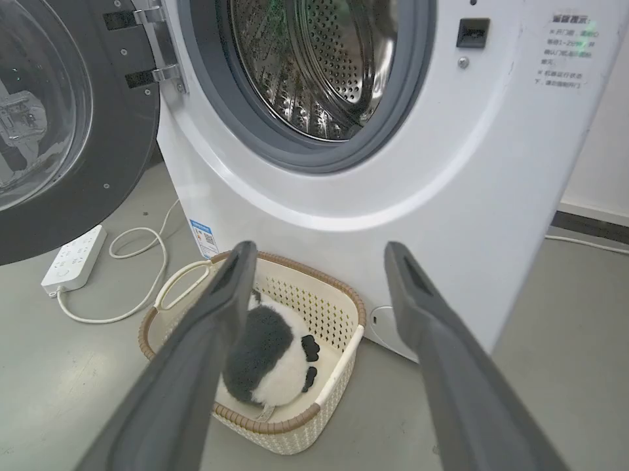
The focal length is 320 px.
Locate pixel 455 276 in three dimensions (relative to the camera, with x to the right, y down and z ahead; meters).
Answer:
(0.163, 0.047, 0.373)

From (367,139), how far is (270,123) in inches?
7.89

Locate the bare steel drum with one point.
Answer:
(313, 65)

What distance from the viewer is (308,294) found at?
0.543 m

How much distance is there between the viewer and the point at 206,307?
84 mm

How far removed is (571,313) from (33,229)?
909 millimetres

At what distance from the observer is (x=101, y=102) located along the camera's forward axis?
425 mm

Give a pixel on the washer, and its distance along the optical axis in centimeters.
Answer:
(451, 163), 31.4 centimeters

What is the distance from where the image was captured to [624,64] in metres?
0.555

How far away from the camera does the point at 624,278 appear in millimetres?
641

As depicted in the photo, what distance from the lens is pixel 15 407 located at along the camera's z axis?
0.535 meters

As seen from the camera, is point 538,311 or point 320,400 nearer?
point 320,400

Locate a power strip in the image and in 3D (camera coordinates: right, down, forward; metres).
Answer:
(74,258), at (-0.626, 0.059, 0.818)

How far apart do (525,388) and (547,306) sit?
0.193 meters

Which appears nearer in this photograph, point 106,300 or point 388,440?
point 388,440

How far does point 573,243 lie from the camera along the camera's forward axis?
73.4 centimetres

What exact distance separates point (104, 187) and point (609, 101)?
0.914 m

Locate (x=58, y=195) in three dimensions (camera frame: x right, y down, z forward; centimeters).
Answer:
(-36.5, -5.7, 44.5)

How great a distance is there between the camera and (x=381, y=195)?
389 mm

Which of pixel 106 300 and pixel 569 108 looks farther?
pixel 106 300
